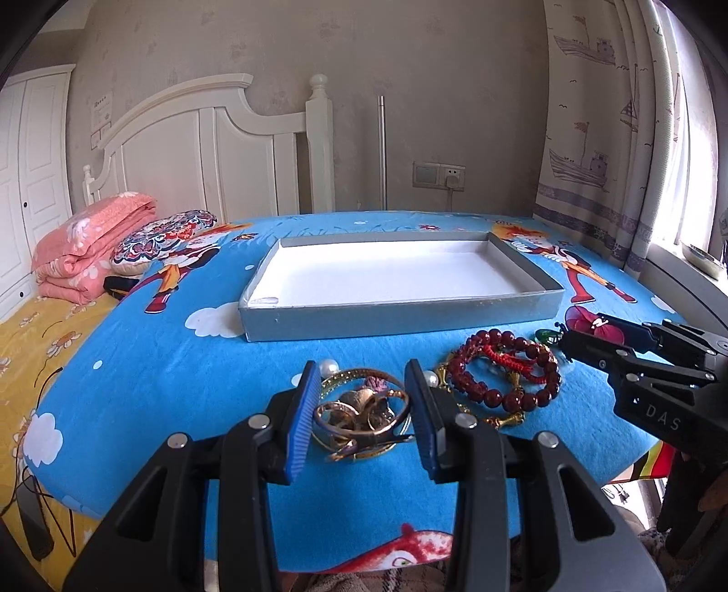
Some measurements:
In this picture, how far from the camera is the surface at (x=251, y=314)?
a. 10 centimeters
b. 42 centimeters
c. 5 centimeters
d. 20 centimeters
d.
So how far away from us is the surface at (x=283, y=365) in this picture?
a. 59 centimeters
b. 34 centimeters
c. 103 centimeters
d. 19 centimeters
d.
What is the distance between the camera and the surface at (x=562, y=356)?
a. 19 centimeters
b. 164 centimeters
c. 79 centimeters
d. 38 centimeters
a.
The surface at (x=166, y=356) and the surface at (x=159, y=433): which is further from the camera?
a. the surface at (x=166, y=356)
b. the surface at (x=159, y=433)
a.
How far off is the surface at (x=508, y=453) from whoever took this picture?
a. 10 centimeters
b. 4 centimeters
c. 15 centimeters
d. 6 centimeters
d.
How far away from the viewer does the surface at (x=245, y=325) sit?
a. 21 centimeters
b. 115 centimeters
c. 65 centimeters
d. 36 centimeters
a.
